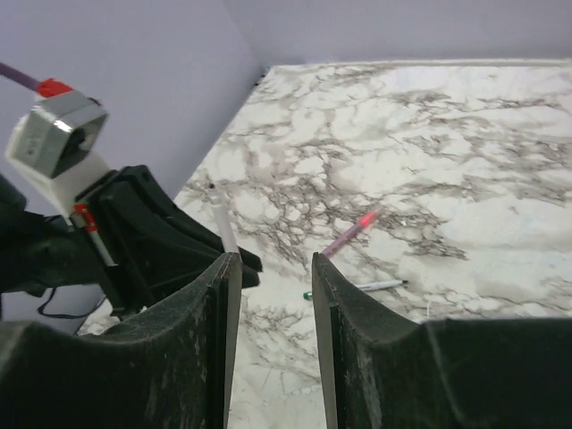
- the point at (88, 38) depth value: 58cm.
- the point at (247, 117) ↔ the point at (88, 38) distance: 32cm.
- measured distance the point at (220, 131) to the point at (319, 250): 46cm.
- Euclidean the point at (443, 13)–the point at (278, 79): 37cm.
